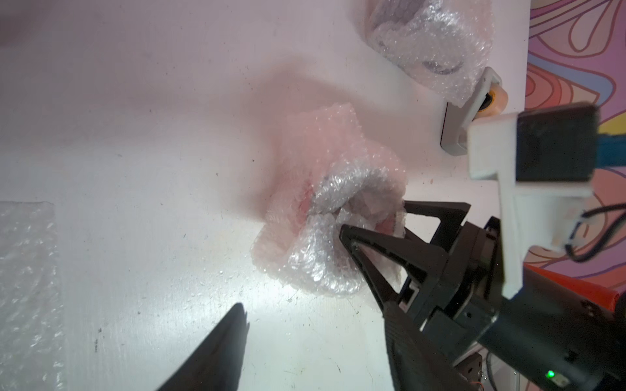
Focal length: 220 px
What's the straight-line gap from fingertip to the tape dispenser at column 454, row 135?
My estimate: 0.346 metres.

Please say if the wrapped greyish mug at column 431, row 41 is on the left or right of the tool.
The wrapped greyish mug at column 431, row 41? right.

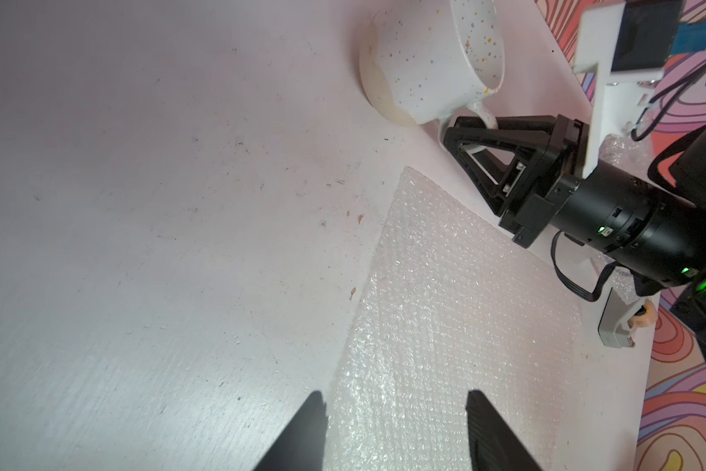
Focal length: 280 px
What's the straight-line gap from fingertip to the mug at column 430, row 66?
My estimate: 0.209 metres.

